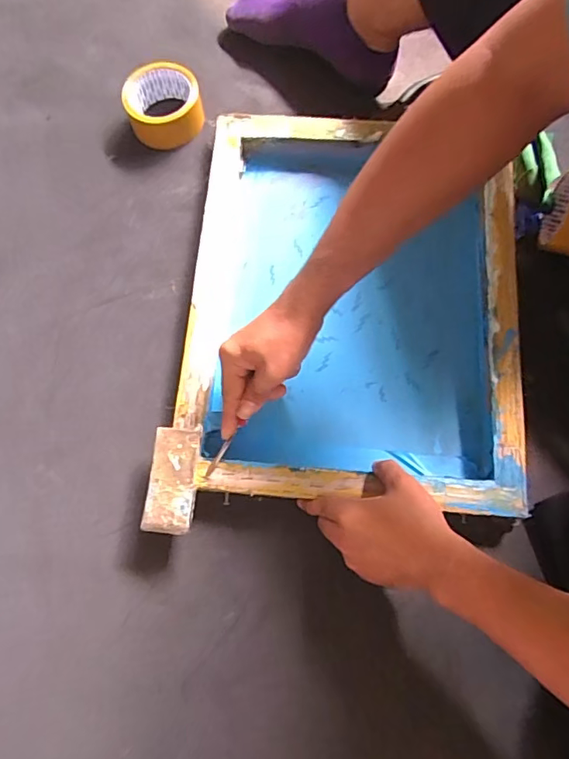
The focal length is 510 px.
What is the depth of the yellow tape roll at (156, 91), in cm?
65.5
